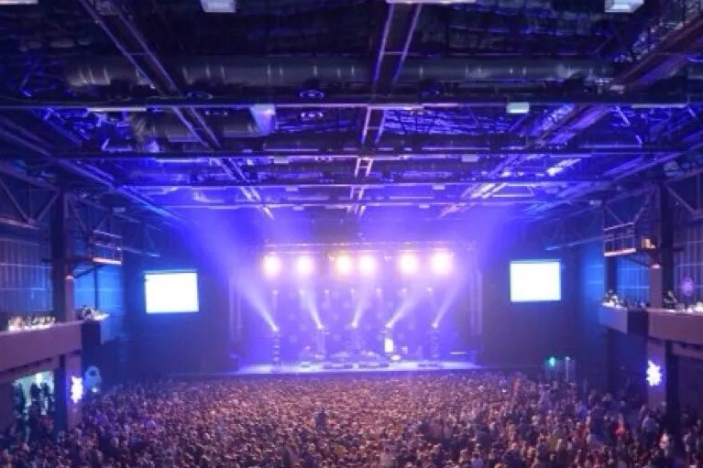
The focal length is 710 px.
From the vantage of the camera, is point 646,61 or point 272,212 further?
point 272,212

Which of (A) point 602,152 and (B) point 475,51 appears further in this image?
(A) point 602,152

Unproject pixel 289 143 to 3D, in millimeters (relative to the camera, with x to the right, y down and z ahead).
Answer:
(-1092, -1549, 12633)

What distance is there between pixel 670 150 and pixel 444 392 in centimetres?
959

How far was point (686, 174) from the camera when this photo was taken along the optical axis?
16.4 m

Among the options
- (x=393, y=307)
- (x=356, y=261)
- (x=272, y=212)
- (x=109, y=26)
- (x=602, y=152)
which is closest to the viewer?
(x=109, y=26)

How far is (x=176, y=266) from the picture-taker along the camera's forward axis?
28618mm

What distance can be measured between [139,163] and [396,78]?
9.09 meters

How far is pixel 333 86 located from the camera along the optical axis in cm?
1008

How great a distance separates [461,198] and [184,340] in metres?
13.5

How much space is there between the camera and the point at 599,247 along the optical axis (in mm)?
25456

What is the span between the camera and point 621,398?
20653 millimetres

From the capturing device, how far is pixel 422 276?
36235mm

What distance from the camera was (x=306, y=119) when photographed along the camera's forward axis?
13189 millimetres

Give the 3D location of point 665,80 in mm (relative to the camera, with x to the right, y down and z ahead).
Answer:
(4345, -2089, 10010)

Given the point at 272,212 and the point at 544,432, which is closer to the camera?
the point at 544,432

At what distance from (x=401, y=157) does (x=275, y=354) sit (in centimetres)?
2283

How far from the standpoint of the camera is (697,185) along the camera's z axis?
17471 mm

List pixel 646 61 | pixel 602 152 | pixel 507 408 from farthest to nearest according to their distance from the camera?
pixel 507 408
pixel 602 152
pixel 646 61

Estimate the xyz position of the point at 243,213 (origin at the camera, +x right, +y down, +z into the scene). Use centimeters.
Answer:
(-411, -69, 2707)

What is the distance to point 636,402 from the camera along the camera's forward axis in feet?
67.4

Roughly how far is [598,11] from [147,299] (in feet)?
75.3

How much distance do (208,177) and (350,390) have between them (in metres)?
8.47
